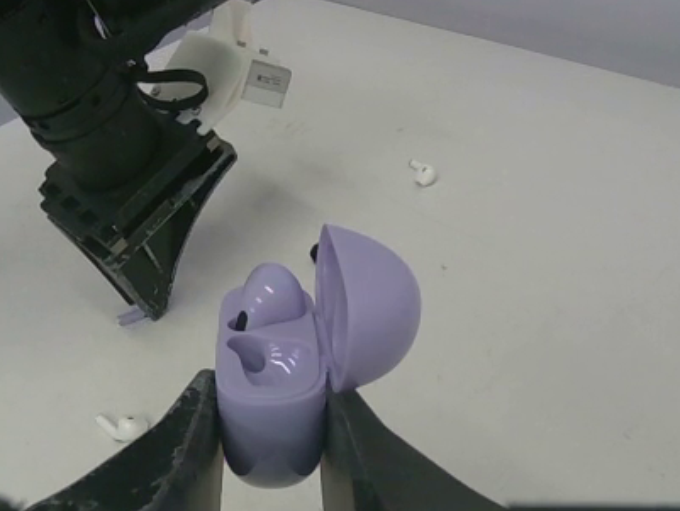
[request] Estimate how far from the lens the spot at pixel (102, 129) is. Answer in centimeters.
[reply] Depth: 32.4 cm.
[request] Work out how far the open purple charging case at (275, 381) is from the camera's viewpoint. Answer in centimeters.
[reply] Around 11.8 cm.
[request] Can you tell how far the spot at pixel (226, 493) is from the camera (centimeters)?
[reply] Close to 32.0 cm.
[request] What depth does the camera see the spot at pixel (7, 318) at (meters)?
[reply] Approximately 0.433 m.
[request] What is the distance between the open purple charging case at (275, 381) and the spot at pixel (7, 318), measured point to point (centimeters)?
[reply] Approximately 38.4 cm.
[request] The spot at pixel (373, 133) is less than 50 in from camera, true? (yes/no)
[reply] Yes.
